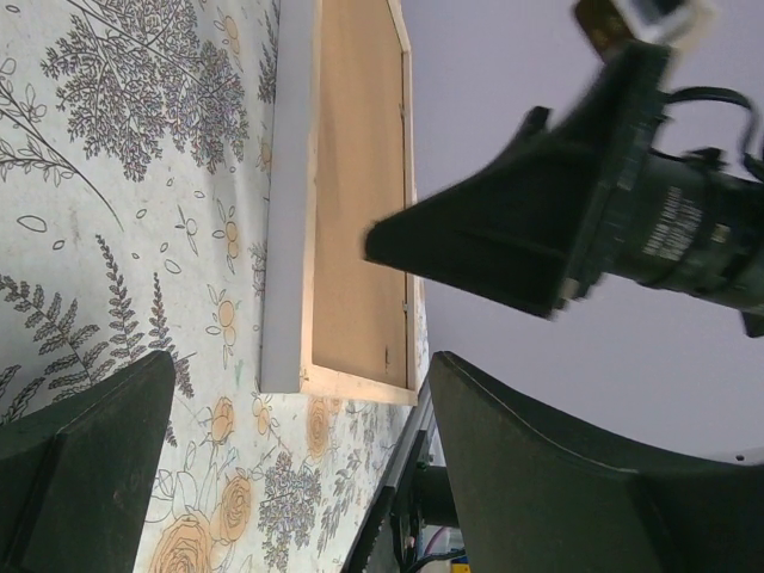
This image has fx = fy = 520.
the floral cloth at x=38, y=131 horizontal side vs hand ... left
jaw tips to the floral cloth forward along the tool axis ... 35 mm
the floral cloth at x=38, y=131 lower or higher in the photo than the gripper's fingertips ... higher
